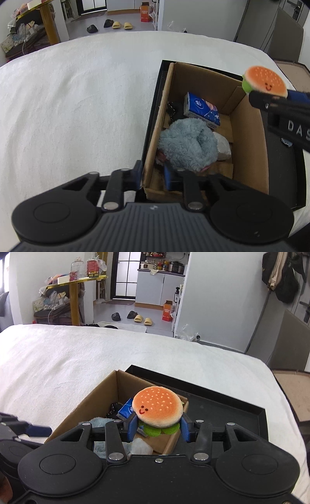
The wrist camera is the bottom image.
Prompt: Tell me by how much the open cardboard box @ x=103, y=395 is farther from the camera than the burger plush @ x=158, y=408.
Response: about 0.119 m

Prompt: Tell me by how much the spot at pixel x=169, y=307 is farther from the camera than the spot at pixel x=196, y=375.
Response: about 1.358 m

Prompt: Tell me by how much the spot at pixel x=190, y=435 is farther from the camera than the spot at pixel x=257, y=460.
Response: about 0.046 m

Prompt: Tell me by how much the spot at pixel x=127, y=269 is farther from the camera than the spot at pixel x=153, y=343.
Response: about 1.632 m

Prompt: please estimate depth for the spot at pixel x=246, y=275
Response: about 0.910 m

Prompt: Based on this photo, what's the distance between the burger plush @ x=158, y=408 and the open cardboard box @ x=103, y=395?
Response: about 0.154 m

